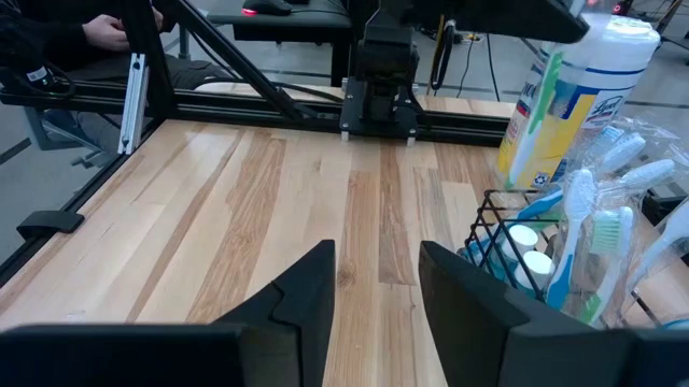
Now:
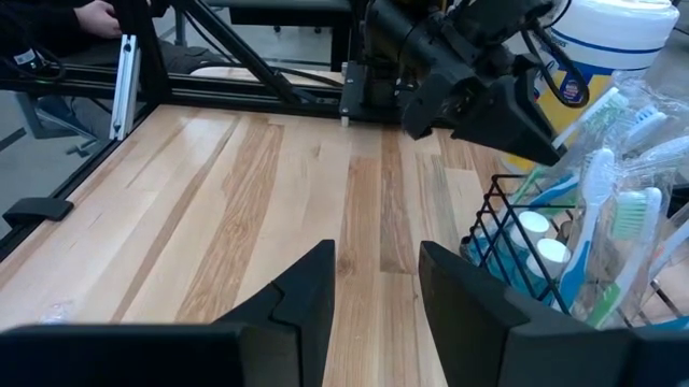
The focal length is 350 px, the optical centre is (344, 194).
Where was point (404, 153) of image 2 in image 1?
[402, 167]
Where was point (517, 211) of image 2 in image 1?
[507, 224]
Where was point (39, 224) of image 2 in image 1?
[51, 236]
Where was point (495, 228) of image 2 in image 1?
[488, 240]
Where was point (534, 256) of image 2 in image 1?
[523, 267]
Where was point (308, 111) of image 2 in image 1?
[309, 126]
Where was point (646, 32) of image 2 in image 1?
[629, 55]
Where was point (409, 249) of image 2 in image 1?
[407, 261]
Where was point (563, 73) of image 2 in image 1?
[552, 92]
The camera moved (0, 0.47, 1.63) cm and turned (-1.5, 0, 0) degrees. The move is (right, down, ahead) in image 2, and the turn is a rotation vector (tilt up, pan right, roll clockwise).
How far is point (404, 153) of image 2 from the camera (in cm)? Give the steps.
In image 1: (402, 167)
Lens distortion: small
Without the rotation = (402, 167) rotated by (1.5, 0, 0) degrees = (402, 158)
Parallax in y = 158 - 153 = 5 px, too small to triangulate
Depth: about 50.3 cm
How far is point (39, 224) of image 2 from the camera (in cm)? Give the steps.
In image 1: (51, 236)
Lens distortion: small
Without the rotation = (51, 236) rotated by (1.5, 0, 0) degrees = (52, 227)
Parallax in x = 52 - 39 = 13 px
Pixels from centre = 52 - 344 = -292 px
Depth = (focal length * move right - pixels from centre * move ahead) / parallax = (350 * 0 - (-292) * 1.63) / 13 = (0 - (-475.96)) / 13 = 475.96 / 13 = 36.6 cm
